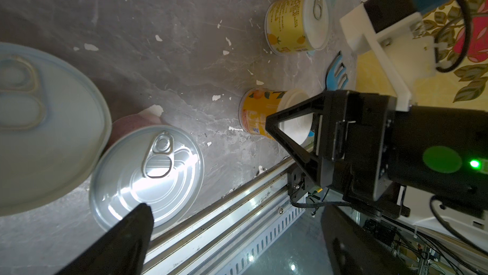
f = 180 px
Input: Which one, up or down in the camera frame, makes the tool point straight at the yellow can at (297, 18)? Answer in a sentence.
Output: For the jaws to point directly at the yellow can at (297, 18), the camera frame direction is up.
Input: sideways move needed to align with the yellow can at (297, 18)? Answer in a sentence.
Output: Lining my fingers up with the yellow can at (297, 18) takes a sideways move of 79 millimeters to the right.
Input: How far away does the yellow can at (297, 18) sit from the point where this was shot? Answer in a sentence.
Output: The yellow can at (297, 18) has a depth from the camera of 222 millimeters.
